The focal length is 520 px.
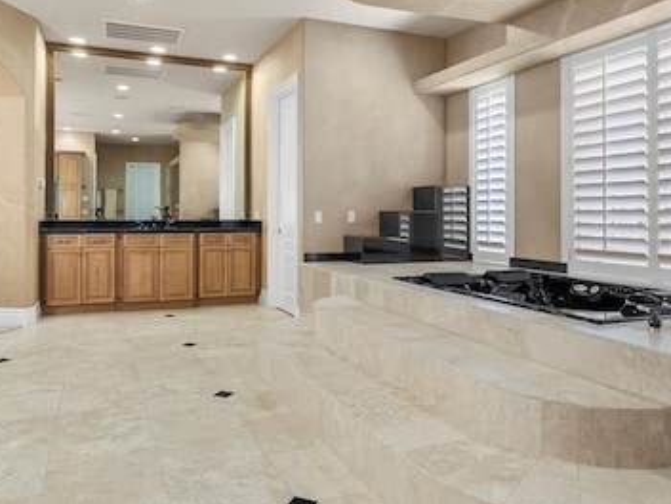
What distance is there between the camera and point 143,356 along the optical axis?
432cm

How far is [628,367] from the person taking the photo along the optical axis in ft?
6.80

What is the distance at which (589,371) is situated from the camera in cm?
222

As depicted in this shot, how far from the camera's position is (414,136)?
17.8ft

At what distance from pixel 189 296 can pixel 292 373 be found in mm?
3615

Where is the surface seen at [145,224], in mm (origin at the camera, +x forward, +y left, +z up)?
(6449, 2365, 359)

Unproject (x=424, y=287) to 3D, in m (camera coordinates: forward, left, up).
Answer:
(3.61, -0.60, -0.23)

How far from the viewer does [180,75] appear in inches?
277

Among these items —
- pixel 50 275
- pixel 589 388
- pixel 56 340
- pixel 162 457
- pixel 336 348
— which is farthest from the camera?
pixel 50 275

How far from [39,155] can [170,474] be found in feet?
14.5

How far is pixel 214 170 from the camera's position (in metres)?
10.4

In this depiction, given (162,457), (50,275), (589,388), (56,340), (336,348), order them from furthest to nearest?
(50,275)
(56,340)
(336,348)
(162,457)
(589,388)

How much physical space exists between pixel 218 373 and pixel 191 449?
1.26 m

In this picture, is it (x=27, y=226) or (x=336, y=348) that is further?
(x=27, y=226)

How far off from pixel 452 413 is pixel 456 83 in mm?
3528

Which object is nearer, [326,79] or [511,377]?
[511,377]

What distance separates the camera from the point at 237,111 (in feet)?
23.9

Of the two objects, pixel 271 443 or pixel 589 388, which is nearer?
pixel 589 388

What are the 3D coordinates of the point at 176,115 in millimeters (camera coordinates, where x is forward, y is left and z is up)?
(9534, 2973, 2556)

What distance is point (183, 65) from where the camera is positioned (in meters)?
6.55

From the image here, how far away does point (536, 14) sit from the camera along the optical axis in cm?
380

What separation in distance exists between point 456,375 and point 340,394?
64 centimetres

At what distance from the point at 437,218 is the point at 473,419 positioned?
10.3ft
